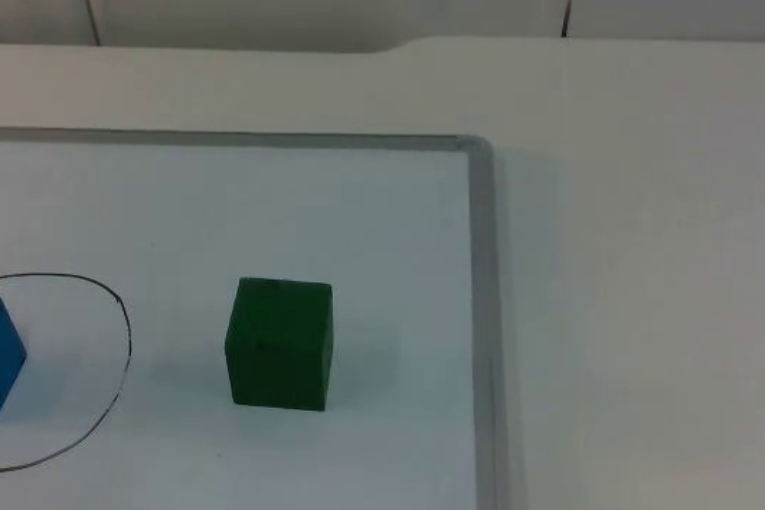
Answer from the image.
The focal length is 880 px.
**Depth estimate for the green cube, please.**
432 millimetres

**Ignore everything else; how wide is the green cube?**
54 millimetres

